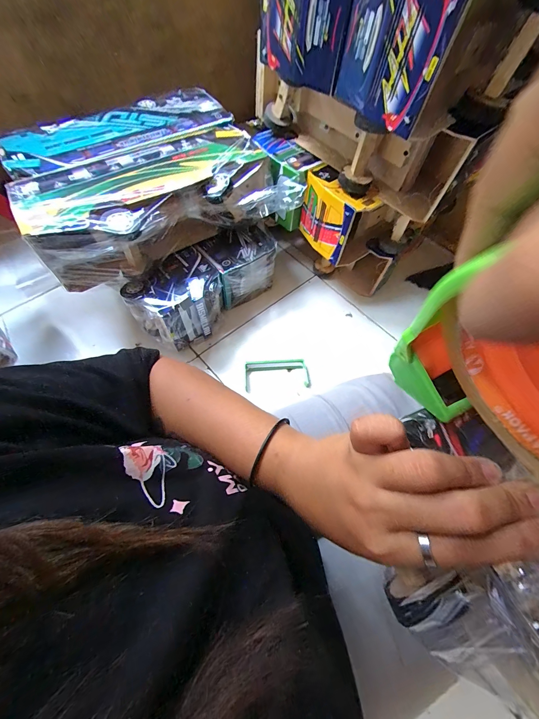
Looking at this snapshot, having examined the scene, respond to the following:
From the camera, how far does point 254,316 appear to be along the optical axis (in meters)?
0.725

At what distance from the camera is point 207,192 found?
0.541 m

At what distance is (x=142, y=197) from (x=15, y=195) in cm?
20.3

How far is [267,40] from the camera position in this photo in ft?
1.422

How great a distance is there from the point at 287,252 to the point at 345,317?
266 mm

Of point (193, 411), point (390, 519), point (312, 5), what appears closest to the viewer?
point (390, 519)

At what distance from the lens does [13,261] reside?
2.350 feet

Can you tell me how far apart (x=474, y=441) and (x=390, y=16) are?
46.9 centimetres

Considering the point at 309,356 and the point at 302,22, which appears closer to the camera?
the point at 302,22

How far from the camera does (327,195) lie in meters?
0.555

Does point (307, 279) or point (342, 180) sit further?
point (307, 279)

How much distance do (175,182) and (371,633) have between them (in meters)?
0.722

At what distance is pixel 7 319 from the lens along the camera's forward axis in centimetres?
70.5

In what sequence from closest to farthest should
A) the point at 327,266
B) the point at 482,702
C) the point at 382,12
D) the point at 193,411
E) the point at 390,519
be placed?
1. the point at 390,519
2. the point at 193,411
3. the point at 382,12
4. the point at 482,702
5. the point at 327,266

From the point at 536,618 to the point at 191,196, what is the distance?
0.647m

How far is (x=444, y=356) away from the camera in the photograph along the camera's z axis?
14.5cm

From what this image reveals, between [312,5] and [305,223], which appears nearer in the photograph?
[312,5]

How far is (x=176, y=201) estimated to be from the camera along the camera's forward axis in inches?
20.75

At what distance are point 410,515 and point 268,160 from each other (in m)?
0.647

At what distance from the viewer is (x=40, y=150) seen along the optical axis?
52.5cm

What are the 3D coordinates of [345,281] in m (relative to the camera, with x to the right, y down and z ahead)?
(0.217, -0.222, 0.814)

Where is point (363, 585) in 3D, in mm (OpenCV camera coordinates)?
(115, 275, 348)

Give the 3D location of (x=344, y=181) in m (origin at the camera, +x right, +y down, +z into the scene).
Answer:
(0.139, -0.328, 0.526)
